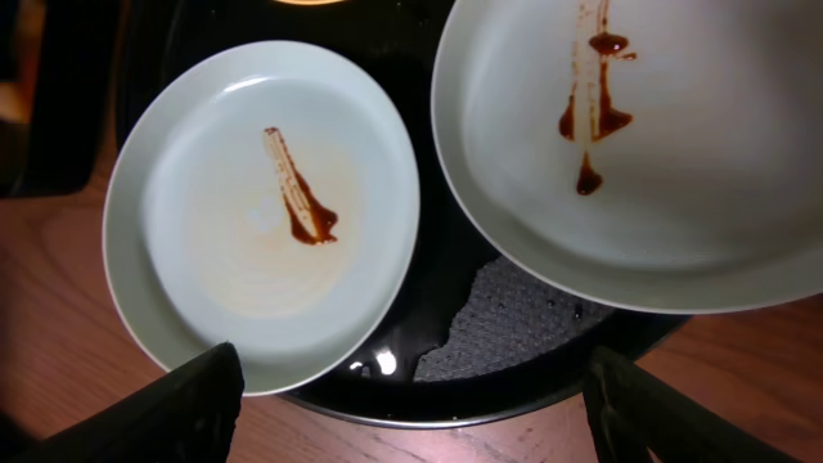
Input: Horizontally, is the gripper to the left or right of the large round glossy black tray @ (378, 31) in the frame?
Output: right
Input: With respect to the large round glossy black tray @ (378, 31), does the plate @ (264, 198) appear down or up in the frame?
Output: down
Input: In image terms, is the needed movement of the plate @ (264, 198) to the left or to the right to align it with the gripper?
Output: right
